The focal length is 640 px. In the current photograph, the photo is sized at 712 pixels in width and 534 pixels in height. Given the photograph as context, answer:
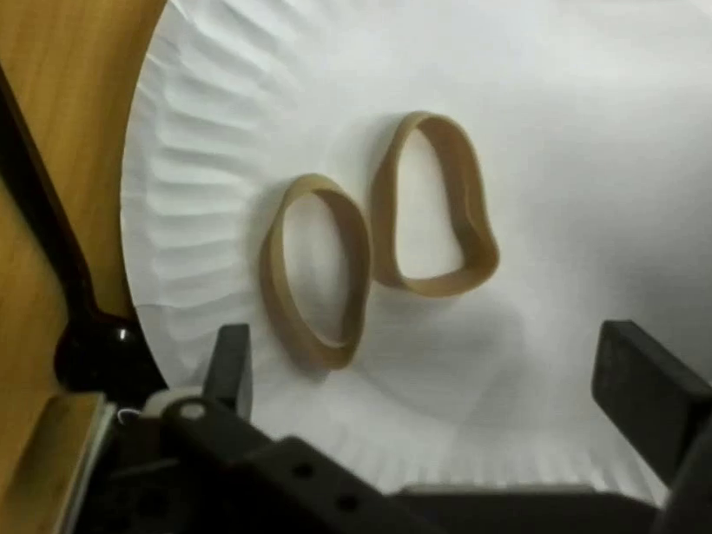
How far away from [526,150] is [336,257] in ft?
0.20

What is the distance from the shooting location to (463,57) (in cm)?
17.0

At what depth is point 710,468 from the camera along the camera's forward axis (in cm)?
9.1

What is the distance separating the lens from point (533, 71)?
17.3cm

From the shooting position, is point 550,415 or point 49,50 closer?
point 49,50

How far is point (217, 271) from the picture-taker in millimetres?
178

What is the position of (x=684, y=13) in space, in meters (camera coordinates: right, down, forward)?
(0.084, -0.065, 0.171)

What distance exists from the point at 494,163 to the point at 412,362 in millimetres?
65

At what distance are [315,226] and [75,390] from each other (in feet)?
0.28

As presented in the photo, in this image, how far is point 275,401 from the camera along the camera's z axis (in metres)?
0.20

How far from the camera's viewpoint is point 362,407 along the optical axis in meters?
0.20

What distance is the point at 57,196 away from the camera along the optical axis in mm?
173

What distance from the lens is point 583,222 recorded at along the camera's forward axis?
18.8cm

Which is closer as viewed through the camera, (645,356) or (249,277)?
(645,356)

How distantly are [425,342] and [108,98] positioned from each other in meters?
0.11

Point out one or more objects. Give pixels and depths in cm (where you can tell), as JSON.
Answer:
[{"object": "D-shaped band", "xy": [465, 184]}, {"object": "oval band", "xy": [359, 244]}, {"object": "black plastic spoon", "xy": [16, 163], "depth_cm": 16.6}]

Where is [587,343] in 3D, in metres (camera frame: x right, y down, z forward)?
(0.071, 0.024, 0.201)

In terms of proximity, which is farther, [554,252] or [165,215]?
[554,252]
